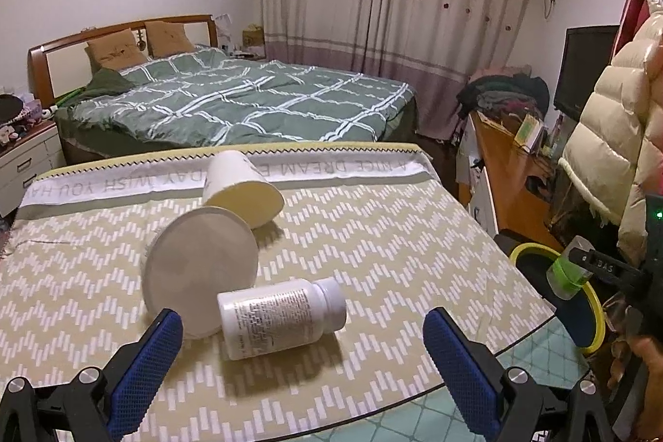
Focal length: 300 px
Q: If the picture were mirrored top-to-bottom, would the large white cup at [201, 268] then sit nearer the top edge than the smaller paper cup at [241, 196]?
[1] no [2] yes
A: 2
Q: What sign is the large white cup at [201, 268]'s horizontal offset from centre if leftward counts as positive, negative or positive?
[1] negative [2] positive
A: 2
